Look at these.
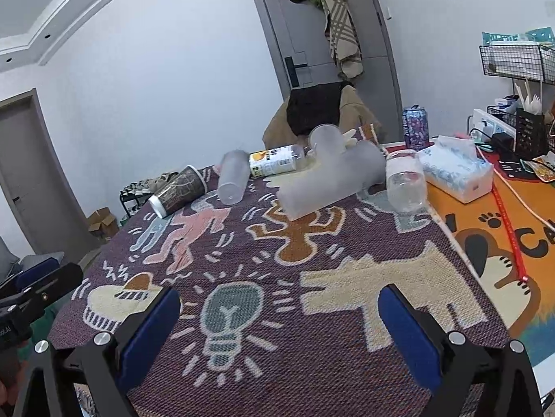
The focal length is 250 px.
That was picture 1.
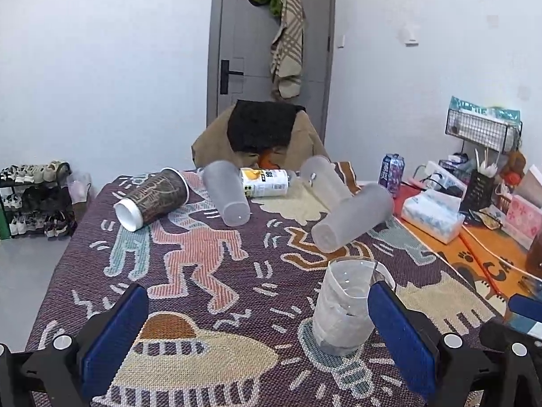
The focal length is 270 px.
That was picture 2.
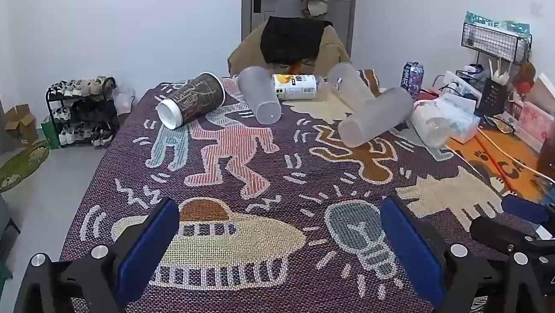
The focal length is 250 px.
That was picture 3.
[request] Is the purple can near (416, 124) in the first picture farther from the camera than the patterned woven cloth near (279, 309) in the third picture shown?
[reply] Yes
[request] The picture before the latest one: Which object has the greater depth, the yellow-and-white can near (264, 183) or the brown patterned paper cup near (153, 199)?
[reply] The yellow-and-white can
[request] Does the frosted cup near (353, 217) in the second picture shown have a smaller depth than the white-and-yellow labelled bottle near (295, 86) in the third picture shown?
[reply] Yes
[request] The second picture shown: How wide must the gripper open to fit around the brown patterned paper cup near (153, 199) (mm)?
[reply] 77 millimetres
